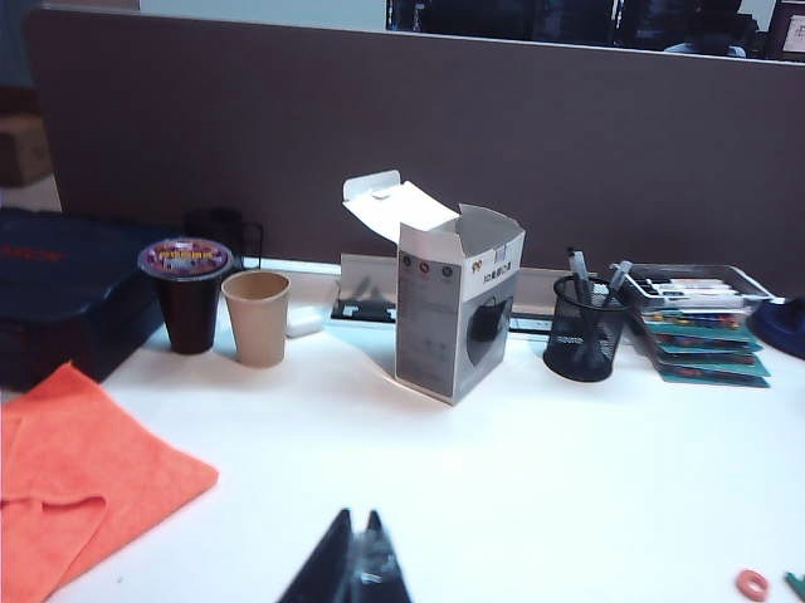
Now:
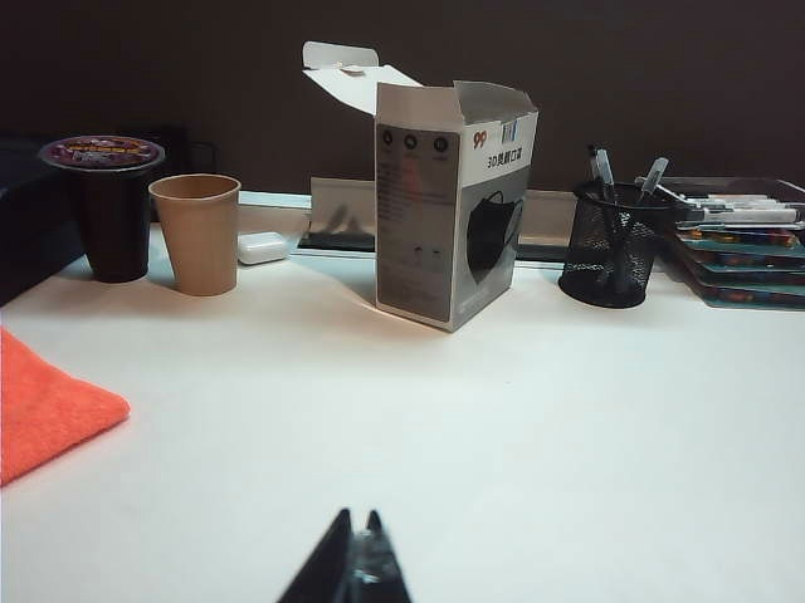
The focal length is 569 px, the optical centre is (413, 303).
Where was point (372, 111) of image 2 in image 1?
[396, 240]
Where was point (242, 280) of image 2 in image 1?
[288, 351]
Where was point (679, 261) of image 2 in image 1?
[645, 336]
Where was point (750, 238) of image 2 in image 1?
[702, 322]
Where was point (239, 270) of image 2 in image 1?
[286, 343]
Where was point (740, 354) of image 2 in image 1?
[679, 428]
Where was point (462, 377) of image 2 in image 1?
[460, 446]
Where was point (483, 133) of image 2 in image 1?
[479, 262]
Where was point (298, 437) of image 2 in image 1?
[339, 497]
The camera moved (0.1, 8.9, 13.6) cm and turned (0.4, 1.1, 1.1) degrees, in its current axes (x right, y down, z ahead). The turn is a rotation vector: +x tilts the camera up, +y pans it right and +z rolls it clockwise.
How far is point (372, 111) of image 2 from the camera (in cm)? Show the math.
In image 1: (396, 240)
Lens distortion: small
With the camera's turn undone = (396, 240) rotated by (-0.4, -1.1, -1.1) degrees = (384, 244)
Disparity in y = 244 − 111 = 133 px
Pixels from centre = 244 − 303 = -59 px
Depth = (focal length × move down − pixels from centre × move ahead) ÷ disparity = (569 × 8.9 − (-59) × 13.6) ÷ 133 = (5064.1 − (-802.4)) ÷ 133 = 5866.5 ÷ 133 = 44.1 cm
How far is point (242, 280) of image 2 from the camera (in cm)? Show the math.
In image 1: (288, 351)
Lens distortion: small
With the camera's turn undone = (288, 351) rotated by (-0.4, -1.1, -1.1) degrees = (277, 358)
Disparity in y = 358 − 280 = 78 px
Pixels from centre = 358 − 303 = 55 px
Depth = (focal length × move down − pixels from centre × move ahead) ÷ disparity = (569 × 8.9 − 55 × 13.6) ÷ 78 = (5064.1 − 748) ÷ 78 = 4316.1 ÷ 78 = 55.3 cm
